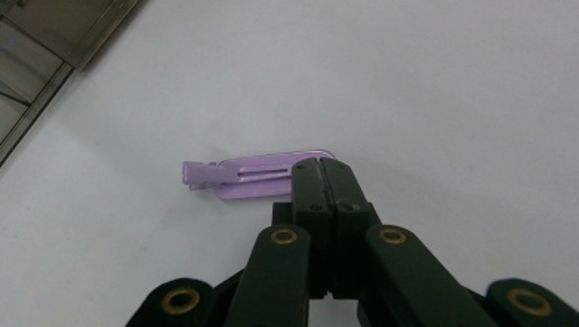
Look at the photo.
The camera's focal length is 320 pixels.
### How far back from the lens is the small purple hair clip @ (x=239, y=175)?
11.6 centimetres

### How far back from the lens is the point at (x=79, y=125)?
13.5 centimetres

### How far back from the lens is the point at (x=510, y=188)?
10.4 centimetres

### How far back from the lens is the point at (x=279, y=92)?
12.6 centimetres

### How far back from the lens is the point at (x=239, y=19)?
13.8 centimetres

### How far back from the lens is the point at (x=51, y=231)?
12.4 centimetres

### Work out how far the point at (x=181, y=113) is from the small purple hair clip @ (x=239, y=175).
3.8 centimetres

